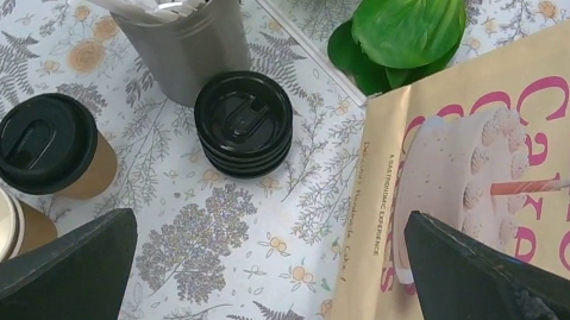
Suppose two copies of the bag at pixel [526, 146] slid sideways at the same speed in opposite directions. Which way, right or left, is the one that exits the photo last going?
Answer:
Left.
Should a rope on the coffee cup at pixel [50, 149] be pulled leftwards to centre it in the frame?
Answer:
No.
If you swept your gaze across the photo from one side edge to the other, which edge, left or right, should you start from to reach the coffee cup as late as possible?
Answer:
Right.
